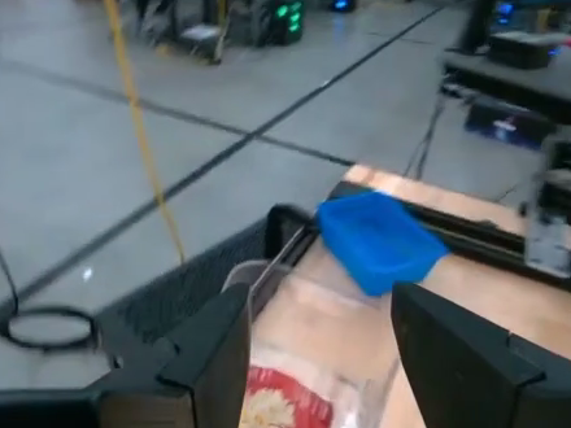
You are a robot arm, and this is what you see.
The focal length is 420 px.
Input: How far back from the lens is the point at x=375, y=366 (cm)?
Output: ~43.6 cm
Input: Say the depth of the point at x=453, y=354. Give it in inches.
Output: ~2.9 in
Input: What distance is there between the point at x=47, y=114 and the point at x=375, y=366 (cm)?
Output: ~304.0 cm
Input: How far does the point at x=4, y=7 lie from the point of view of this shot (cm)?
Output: ~516.6 cm
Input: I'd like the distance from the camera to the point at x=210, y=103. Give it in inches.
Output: ~124.0 in
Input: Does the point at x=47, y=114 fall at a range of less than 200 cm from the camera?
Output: nope
